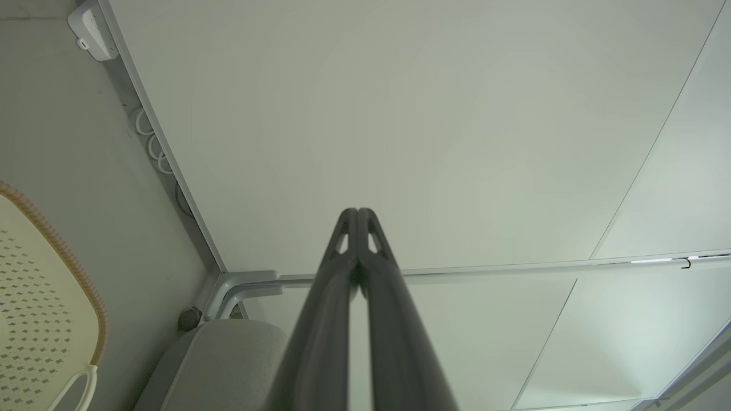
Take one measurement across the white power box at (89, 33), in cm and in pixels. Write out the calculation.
Real size ≈ 5.9 cm
Edges: (78, 38), (108, 26)
Size in pixels = √((108 − 78)² + (38 − 26)²) = 32 px
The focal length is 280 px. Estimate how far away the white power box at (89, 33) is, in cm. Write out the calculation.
Distance from the camera = focal length × real size ÷ size in pixels = 280 × 5.9 ÷ 32 = 51.6 cm
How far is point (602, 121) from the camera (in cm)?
63.0
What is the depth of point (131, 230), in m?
0.621
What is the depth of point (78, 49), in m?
0.507
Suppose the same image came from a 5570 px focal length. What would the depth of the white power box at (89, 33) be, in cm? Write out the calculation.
Distance from the camera = focal length × real size ÷ size in pixels = 5570 × 5.9 ÷ 32 = 1027.0 cm
